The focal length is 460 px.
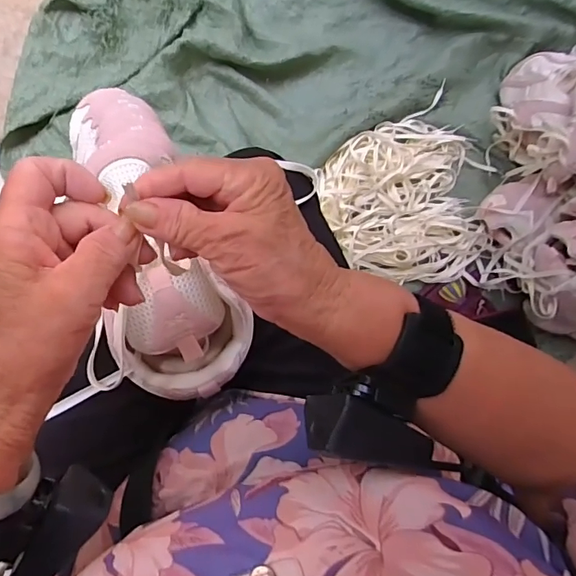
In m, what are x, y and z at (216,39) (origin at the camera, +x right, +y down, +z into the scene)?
(-0.131, -0.446, 0.793)

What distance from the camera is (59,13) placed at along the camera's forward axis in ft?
2.606

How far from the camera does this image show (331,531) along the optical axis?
0.237m

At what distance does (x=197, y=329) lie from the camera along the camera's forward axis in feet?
1.172

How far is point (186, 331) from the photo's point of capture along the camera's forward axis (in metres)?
0.350

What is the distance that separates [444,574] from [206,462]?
0.177 meters

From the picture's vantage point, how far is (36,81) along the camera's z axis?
0.800 m

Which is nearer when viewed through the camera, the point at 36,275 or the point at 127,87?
the point at 36,275

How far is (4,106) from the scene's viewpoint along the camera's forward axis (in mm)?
806

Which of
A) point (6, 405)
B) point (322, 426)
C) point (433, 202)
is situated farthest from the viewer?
point (433, 202)

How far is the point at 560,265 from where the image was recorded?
2.404 ft

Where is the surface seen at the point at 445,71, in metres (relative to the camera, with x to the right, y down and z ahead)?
(0.291, -0.409, 0.878)

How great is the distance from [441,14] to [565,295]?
0.556 m

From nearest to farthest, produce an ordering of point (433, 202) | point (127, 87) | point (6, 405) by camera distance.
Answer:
point (6, 405), point (127, 87), point (433, 202)

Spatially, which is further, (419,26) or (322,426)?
(419,26)

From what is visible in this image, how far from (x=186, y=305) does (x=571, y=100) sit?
2.347 ft

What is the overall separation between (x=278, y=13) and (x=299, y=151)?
0.954 feet

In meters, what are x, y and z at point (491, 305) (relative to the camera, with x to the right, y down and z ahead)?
(0.358, 0.029, 0.867)

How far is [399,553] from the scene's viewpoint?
0.724 ft

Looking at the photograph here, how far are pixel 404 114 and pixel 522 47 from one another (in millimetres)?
255

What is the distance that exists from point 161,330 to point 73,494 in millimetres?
136

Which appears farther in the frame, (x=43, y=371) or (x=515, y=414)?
(x=515, y=414)

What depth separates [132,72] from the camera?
0.825m
